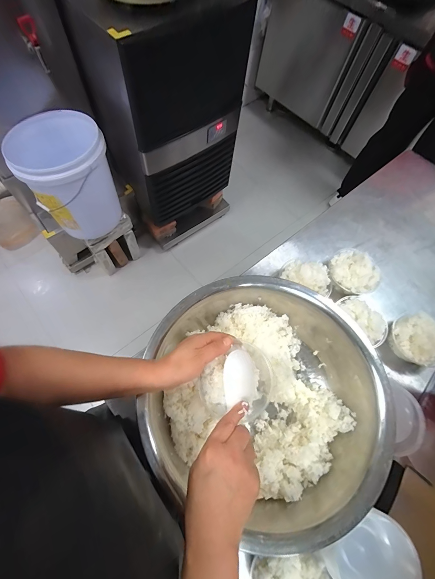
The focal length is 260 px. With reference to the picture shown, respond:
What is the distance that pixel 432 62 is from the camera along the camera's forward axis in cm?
109.9

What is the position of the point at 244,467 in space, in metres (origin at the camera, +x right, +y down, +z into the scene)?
(0.027, 0.194, 0.286)

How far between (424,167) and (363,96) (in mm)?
945

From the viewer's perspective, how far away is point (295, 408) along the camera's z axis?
512mm

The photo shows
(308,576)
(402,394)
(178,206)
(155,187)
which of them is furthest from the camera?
(178,206)

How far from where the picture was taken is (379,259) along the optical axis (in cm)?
68.0

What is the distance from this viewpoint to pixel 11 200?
1261 mm

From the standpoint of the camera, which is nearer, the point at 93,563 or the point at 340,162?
the point at 93,563

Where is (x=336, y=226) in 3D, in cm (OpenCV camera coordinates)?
(30.5, -16.4, 72.0)

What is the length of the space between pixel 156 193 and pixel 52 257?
26.67 inches

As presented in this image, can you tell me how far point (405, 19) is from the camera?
1391 millimetres

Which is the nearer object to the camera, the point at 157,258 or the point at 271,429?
the point at 271,429

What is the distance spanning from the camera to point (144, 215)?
135.8cm

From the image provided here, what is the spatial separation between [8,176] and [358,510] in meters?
1.359

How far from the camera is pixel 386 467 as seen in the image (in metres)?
0.391

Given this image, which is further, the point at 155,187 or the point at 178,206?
the point at 178,206

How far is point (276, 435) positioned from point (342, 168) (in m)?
2.099

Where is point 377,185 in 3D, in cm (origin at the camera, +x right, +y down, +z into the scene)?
(44.2, -29.2, 78.2)

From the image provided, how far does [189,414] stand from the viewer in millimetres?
454

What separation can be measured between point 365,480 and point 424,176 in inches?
32.12

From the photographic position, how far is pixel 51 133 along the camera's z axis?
3.073 ft

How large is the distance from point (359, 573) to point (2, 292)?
172.4 centimetres

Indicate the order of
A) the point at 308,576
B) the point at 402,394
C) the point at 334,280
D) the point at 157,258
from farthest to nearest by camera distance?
1. the point at 157,258
2. the point at 334,280
3. the point at 402,394
4. the point at 308,576
